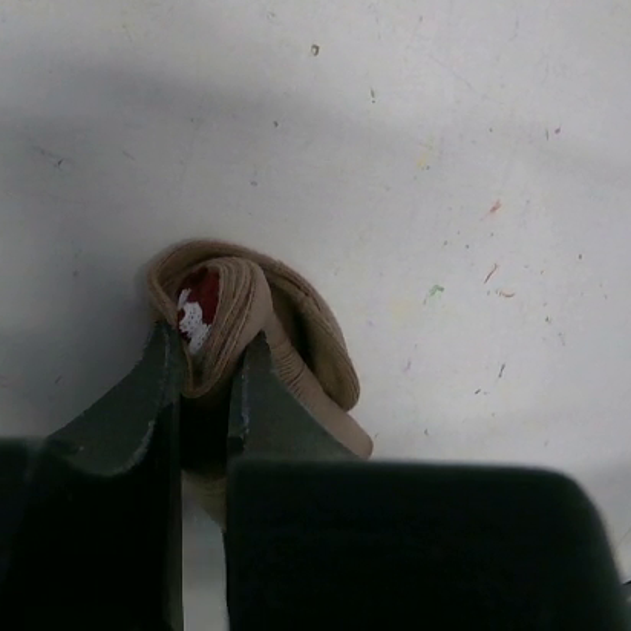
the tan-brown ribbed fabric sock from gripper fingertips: 15 millimetres.
